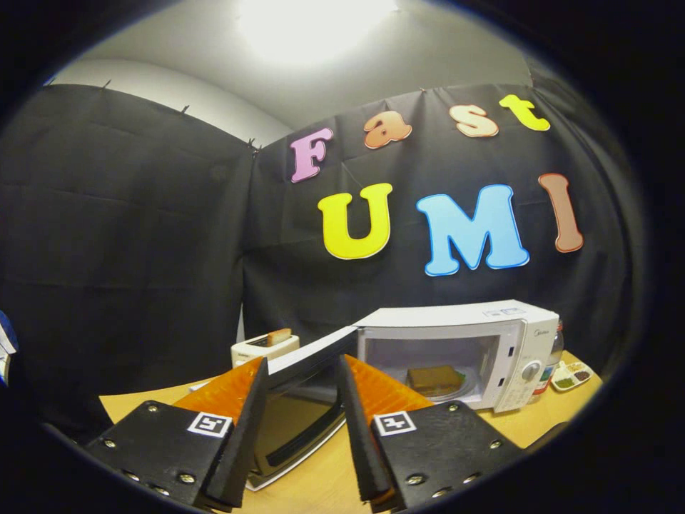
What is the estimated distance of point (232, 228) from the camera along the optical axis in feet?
3.499

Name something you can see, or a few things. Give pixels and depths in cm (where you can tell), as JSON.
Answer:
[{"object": "plate", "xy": [464, 389], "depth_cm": 35.4}, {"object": "food", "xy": [434, 378], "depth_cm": 40.4}, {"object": "small tray", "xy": [571, 375]}, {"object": "white microwave", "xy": [470, 343]}, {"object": "wooden table", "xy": [335, 478]}, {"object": "toaster", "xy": [263, 348], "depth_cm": 50.3}]

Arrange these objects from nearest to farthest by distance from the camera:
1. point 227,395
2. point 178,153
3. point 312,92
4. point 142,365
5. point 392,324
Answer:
point 227,395 → point 392,324 → point 142,365 → point 178,153 → point 312,92

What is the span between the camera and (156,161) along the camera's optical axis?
2.339ft

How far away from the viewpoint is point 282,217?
103.1cm

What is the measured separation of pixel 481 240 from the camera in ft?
2.088

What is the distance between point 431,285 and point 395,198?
362 mm

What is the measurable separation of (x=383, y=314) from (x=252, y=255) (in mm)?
761

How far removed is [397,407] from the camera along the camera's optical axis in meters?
0.080

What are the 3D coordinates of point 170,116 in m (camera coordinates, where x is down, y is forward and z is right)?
(-0.872, 0.743, -0.842)

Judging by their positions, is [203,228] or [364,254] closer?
[364,254]

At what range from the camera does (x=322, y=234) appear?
917 millimetres

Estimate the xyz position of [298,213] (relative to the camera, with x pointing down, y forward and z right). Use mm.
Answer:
(-222, 995, -188)

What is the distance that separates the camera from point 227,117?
1592 mm

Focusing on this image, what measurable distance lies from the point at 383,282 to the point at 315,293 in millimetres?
281

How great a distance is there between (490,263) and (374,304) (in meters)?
0.420

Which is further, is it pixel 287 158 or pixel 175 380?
pixel 287 158

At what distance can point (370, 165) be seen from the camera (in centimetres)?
87.8
